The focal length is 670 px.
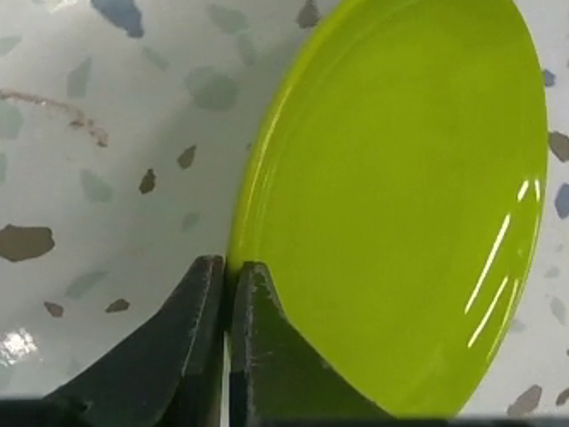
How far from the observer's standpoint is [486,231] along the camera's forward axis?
235 millimetres

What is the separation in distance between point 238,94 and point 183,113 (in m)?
0.021

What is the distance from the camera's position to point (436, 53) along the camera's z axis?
0.200 meters

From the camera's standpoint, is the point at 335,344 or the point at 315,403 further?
the point at 335,344

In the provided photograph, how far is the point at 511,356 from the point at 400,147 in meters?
0.151

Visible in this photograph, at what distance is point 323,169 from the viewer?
0.181m

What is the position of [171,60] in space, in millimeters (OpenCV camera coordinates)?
(-40, -54, 230)

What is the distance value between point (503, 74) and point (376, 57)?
0.178 feet

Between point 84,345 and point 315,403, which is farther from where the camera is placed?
point 84,345

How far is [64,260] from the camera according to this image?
22.7cm

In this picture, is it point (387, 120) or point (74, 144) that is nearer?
point (387, 120)

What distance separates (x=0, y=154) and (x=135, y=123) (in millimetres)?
45

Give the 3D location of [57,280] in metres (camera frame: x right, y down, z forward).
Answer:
(-0.078, 0.023, 0.227)

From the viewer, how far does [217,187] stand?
0.799 feet

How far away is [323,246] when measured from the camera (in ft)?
0.614

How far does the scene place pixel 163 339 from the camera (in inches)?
3.91

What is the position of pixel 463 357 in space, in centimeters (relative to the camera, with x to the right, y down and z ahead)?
(6.1, 4.9, 23.1)

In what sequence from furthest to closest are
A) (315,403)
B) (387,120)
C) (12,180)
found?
(12,180)
(387,120)
(315,403)

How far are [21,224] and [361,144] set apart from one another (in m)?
0.116

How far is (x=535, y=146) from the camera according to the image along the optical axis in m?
0.233

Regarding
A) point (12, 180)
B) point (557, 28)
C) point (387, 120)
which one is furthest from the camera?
point (557, 28)

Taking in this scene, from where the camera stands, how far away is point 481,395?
30.4 cm

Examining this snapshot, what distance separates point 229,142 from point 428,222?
0.077 meters
